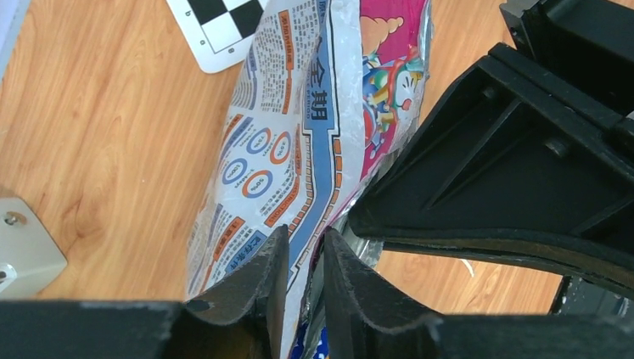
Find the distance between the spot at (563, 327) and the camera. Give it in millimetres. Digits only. 34
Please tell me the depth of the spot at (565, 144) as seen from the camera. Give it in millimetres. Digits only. 106
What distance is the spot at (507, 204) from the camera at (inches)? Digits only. 4.6
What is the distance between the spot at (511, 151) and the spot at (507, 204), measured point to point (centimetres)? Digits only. 1.8
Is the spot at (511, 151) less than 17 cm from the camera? Yes.
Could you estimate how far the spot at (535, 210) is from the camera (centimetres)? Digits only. 11.0
